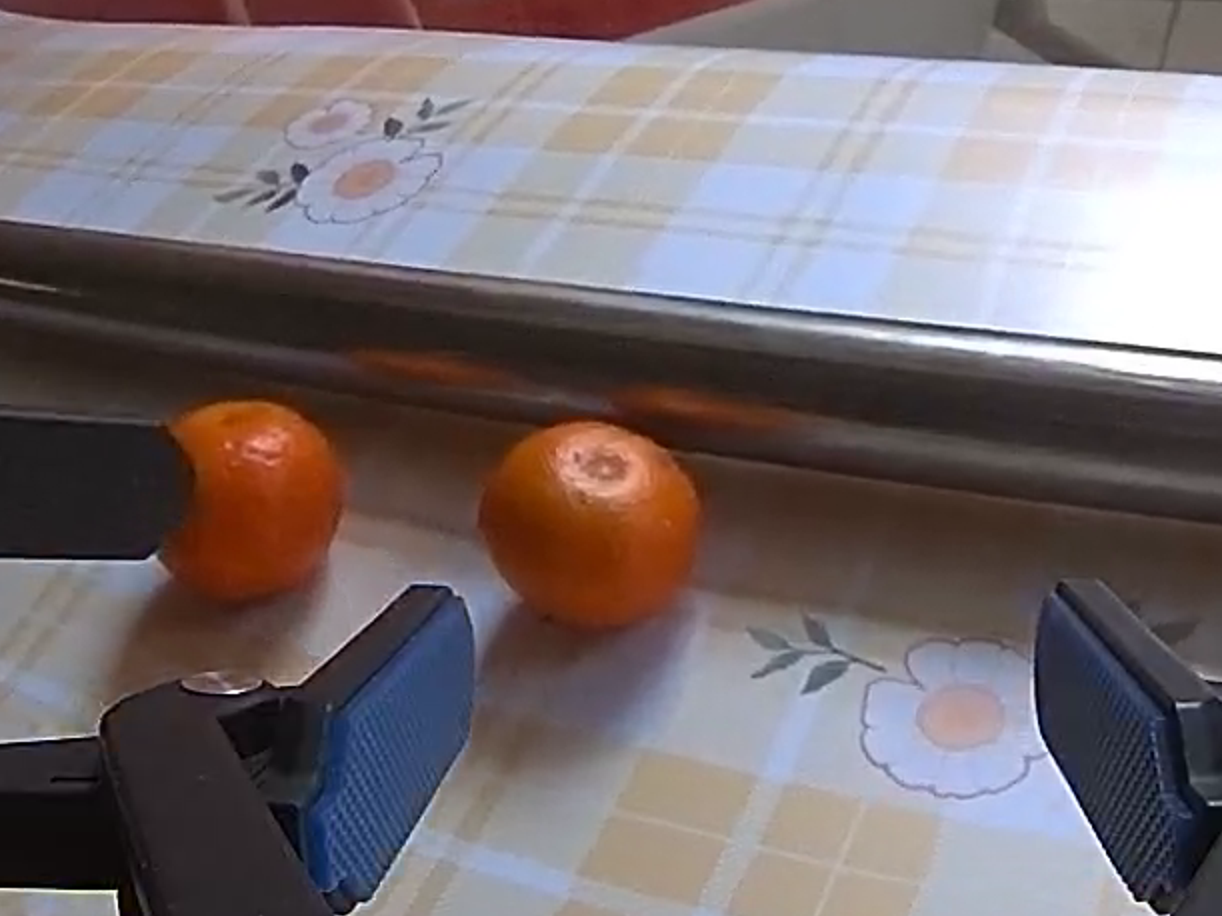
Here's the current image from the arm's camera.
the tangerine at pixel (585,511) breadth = 35 millimetres.
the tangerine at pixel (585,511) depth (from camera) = 232 millimetres.
